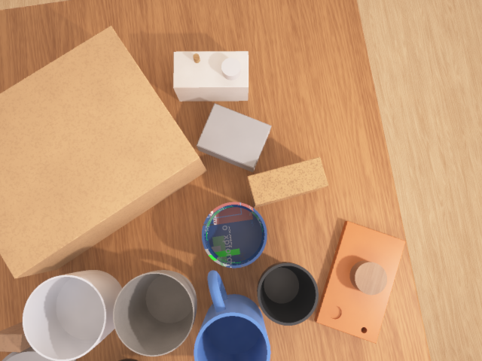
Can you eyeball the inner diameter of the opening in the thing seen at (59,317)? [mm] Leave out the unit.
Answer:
80
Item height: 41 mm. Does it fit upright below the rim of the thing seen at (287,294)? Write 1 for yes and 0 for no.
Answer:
1
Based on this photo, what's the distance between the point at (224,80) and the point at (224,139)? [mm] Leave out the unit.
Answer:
67
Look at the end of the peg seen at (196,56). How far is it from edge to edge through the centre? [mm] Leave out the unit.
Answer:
7
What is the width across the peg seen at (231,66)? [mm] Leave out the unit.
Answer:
21
